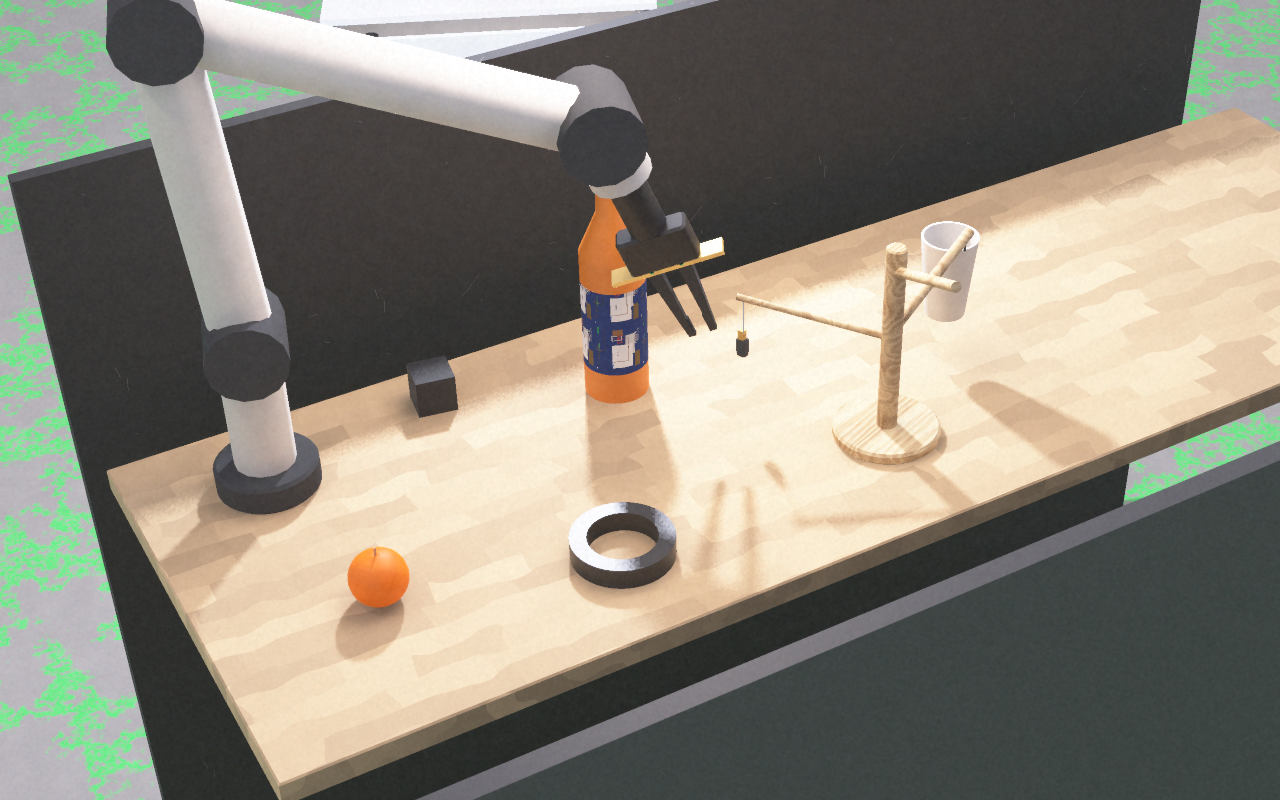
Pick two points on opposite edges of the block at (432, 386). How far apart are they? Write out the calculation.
Physical span ≈ 6.4 cm
Opposite edges: (426, 359), (438, 413)
Apparent span = √((438 − 426)² + (413 − 359)²) = 55 px
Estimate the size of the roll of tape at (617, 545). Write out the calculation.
Physical span ≈ 11.1 cm
Opposite edges: (569, 545), (676, 545)
Apparent span = 676 − 569 = 107 px
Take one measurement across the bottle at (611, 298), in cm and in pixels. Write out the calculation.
Physical span ≈ 7.4 cm
Opposite edges: (581, 300), (646, 297)
Apparent span = √((646 − 581)² + (300 − 297)²) = 65 px
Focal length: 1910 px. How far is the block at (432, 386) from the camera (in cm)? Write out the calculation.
Distance = focal length × physical span / apparent span = 1910 × 6.4 / 55 = 222.3 cm
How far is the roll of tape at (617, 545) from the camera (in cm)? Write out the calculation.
Distance = focal length × physical span / apparent span = 1910 × 11.1 / 107 = 198.1 cm
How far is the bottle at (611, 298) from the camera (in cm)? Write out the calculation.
Distance = focal length × physical span / apparent span = 1910 × 7.4 / 65 = 217.4 cm
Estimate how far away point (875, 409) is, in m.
2.181
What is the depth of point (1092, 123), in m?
2.822
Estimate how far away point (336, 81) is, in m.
1.816
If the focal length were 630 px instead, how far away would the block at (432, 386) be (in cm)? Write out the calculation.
Distance = focal length × physical span / apparent span = 630 × 6.4 / 55 = 73.3 cm
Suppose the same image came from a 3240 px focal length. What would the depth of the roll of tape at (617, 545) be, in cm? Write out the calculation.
Distance = focal length × physical span / apparent span = 3240 × 11.1 / 107 = 336.1 cm
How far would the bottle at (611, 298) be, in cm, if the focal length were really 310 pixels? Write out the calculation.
Distance = focal length × physical span / apparent span = 310 × 7.4 / 65 = 35.3 cm
